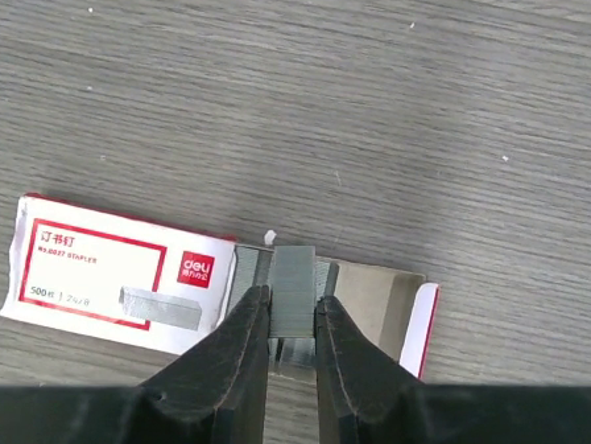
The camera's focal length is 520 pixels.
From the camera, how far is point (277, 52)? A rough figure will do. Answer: Approximately 17 centimeters.
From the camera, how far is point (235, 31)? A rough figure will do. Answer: Approximately 17 centimeters.
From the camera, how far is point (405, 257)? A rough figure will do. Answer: Approximately 17 centimeters.
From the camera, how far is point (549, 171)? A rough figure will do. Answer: Approximately 17 centimeters.
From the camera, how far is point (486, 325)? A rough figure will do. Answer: Approximately 17 centimeters.
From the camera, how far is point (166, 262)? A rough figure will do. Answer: Approximately 16 centimeters.
